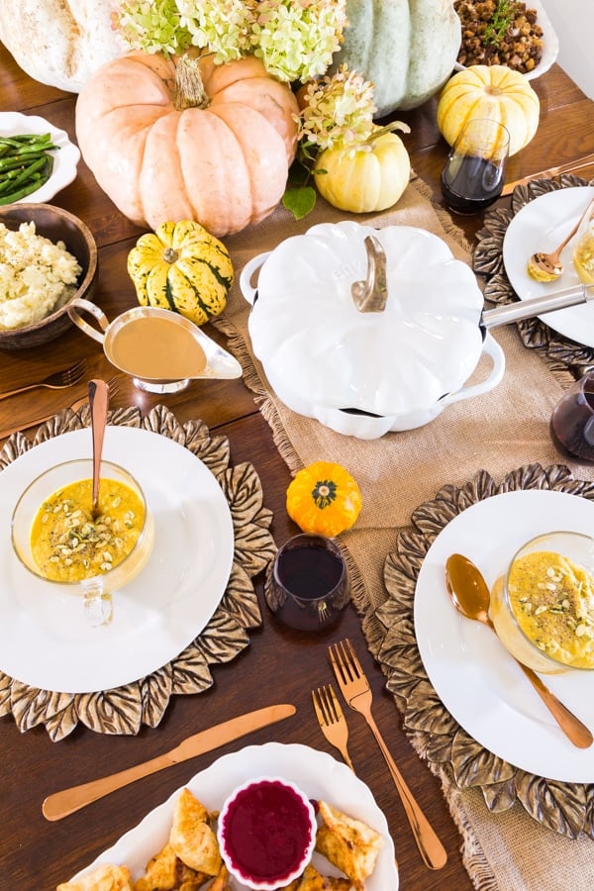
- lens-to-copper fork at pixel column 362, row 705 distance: 27.8 in
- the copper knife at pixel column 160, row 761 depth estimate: 26.8 in
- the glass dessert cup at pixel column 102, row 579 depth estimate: 26.4 in
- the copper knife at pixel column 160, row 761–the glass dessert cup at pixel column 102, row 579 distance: 5.7 in
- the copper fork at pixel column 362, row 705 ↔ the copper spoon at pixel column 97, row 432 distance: 11.9 in
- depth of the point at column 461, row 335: 28.8 in
